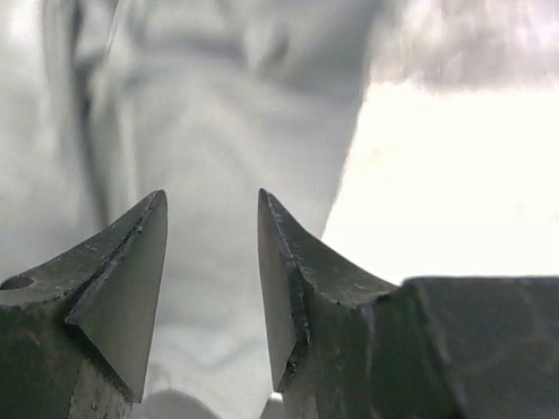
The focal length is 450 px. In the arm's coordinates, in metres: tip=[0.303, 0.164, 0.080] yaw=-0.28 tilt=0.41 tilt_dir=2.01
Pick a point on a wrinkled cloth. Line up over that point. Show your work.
Wrinkled cloth: at (120, 39)
Where the gripper would land: (254, 114)
Gap right in the image ≈ -0.061 m
Gap up in the image ≈ 0.030 m
Image right, in the arm's axes = (cos(yaw), sin(yaw)) = (cos(-0.28), sin(-0.28)) = (0.961, -0.276)
Image up, in the arm's axes = (-sin(yaw), cos(yaw)) = (0.276, 0.961)
Move = gap right × image right + gap up × image up = -0.061 × (0.961, -0.276) + 0.030 × (0.276, 0.961) = (-0.050, 0.046) m
Target = tip + move = (0.303, 0.164) + (-0.050, 0.046) = (0.253, 0.210) m
Length of the move = √((-0.050)² + 0.046²) = 0.068 m
Lined up before moving (within 0.02 m)? 0.068 ≥ 0.02, so no
